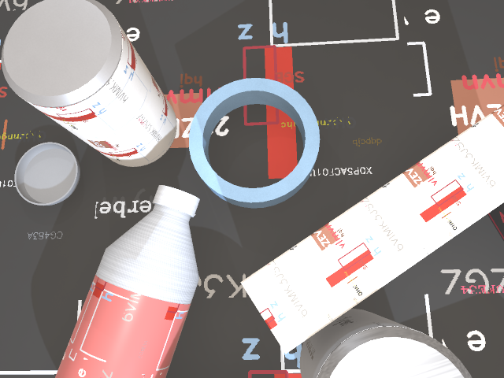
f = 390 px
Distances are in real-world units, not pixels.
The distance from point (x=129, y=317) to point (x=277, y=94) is 18 cm.
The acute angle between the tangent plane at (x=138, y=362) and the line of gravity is 52 degrees.
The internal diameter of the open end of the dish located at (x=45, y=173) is 5 cm.
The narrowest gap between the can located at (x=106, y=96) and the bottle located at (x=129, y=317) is 3 cm.
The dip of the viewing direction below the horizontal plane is 77 degrees.
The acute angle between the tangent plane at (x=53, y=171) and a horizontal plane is 0 degrees.
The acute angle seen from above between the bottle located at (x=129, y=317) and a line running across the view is 72 degrees.
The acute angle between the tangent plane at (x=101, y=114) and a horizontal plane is 90 degrees.
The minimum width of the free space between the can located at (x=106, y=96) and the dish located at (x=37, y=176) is 2 cm.
